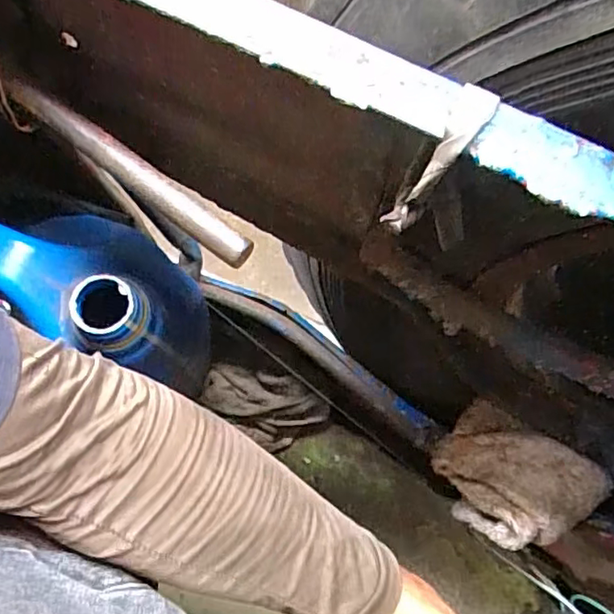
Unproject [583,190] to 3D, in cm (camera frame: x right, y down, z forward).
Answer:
(9.3, -3.9, 20.1)

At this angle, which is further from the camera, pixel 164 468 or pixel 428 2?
pixel 164 468

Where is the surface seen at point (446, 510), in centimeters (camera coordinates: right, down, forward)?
(14.7, 21.6, 62.2)

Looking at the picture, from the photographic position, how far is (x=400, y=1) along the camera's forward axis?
0.235 metres

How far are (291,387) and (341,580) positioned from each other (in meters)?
0.315

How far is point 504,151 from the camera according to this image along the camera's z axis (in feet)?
0.667

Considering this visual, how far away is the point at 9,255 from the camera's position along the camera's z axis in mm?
357

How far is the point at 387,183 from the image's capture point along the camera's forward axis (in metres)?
0.281

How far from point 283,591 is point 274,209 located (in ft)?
0.696

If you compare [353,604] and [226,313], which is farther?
[226,313]

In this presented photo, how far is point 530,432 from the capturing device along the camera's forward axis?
0.449m

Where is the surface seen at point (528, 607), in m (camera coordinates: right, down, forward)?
(0.232, 0.315, 0.618)

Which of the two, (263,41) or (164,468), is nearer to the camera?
(263,41)

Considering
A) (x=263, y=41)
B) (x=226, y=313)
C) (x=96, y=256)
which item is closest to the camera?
(x=263, y=41)

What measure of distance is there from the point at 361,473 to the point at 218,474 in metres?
0.399

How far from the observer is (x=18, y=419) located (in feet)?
0.768

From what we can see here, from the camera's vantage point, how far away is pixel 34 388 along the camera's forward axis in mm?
240

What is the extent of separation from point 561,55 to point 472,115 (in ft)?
0.110

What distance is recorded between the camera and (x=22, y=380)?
23.6 centimetres

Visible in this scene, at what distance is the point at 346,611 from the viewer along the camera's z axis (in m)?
0.317

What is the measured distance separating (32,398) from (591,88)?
239mm

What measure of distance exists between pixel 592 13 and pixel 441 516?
54.3 cm

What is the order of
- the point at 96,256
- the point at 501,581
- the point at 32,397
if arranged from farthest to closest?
the point at 501,581
the point at 96,256
the point at 32,397
